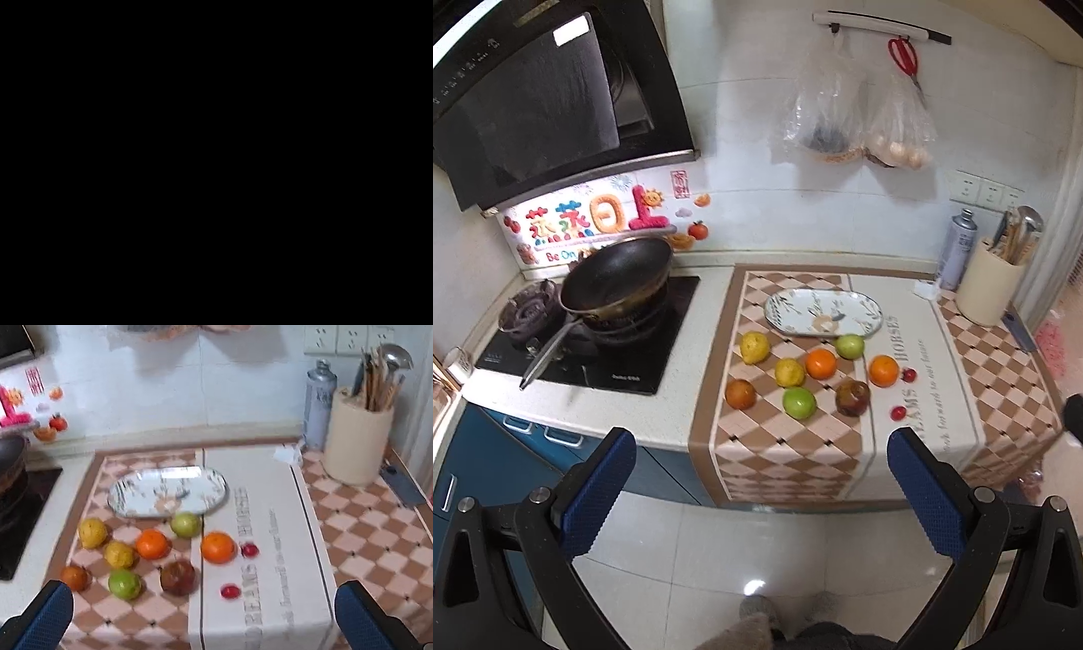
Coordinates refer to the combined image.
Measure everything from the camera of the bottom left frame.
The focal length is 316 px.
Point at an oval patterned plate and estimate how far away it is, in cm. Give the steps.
Position in the image: (168, 491)
Edges: (108, 497), (228, 487)
Apparent span = √((228 - 108)² + (497 - 487)²) = 120 px
Actual span ≈ 28.3 cm
Distance = focal length × actual span / apparent span = 316 × 28.3 / 120 = 74.5 cm
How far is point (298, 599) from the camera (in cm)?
51.4
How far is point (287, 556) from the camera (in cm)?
58.4
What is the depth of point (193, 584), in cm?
53.5
